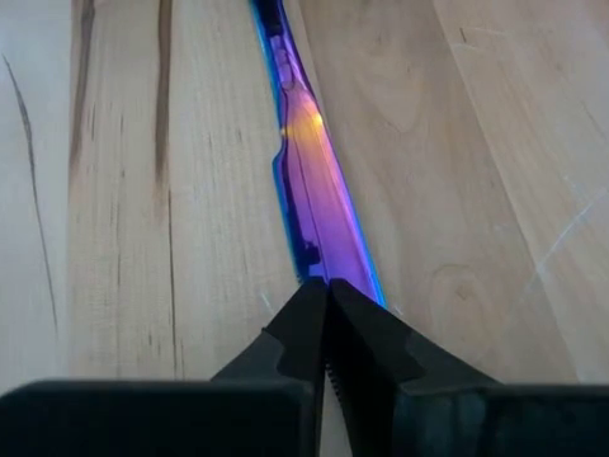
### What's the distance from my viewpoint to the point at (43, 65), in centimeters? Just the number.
14.3

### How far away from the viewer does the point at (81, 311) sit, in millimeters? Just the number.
115

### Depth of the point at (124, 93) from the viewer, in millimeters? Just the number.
136

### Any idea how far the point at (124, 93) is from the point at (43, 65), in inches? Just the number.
1.4

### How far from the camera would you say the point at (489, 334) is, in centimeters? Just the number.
10.4

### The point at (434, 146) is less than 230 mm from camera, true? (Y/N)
Y

